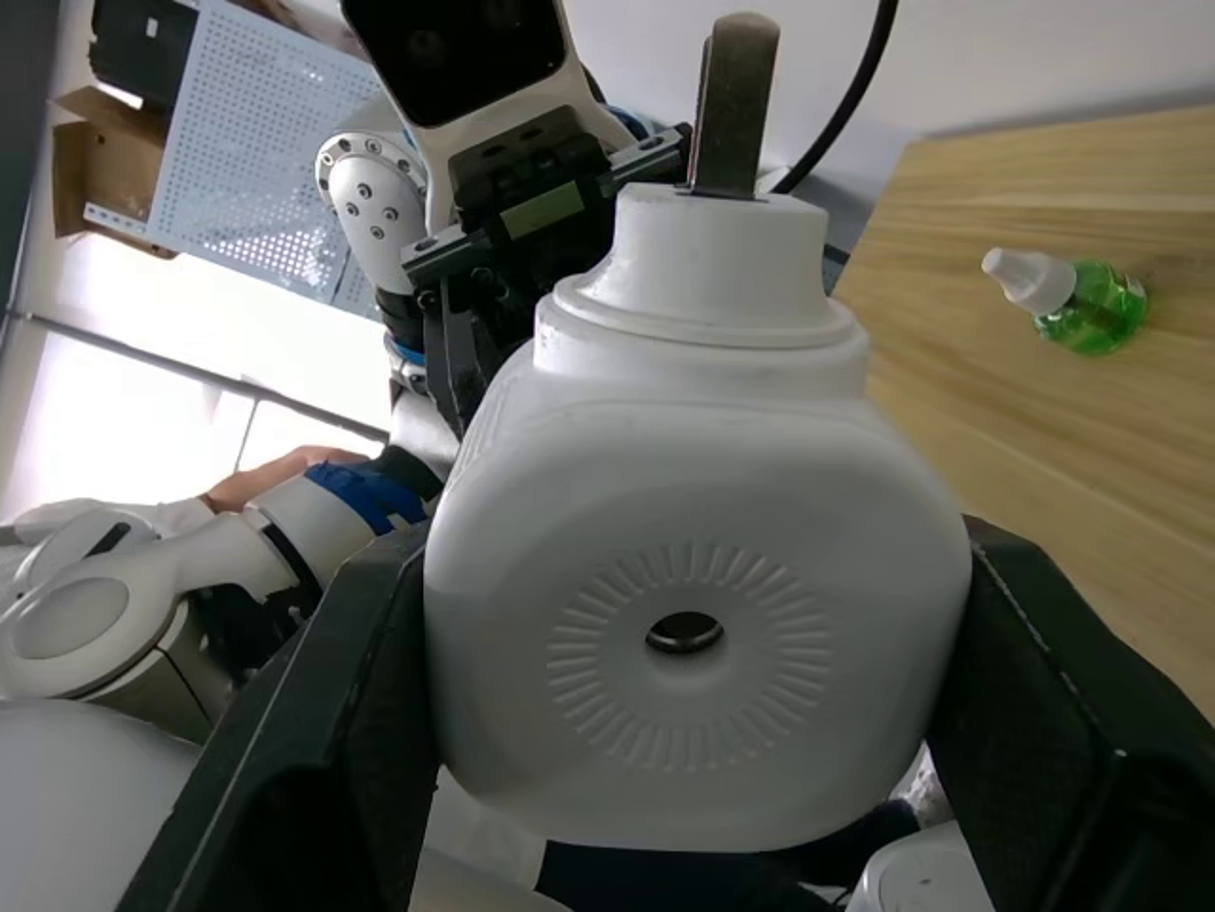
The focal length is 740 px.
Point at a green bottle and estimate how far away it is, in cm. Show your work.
Pixel: (1086, 304)
Opposite edges: (1057, 343), (1068, 262)
Apparent size = sqrt((1068 - 1057)^2 + (343 - 262)^2) = 82 px
True size: about 4.3 cm
Distance = focal length * true size / apparent size = 740 * 4.3 / 82 = 38.8 cm
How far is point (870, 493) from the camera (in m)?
0.069
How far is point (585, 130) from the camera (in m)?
0.183
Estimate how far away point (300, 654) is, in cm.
6.6
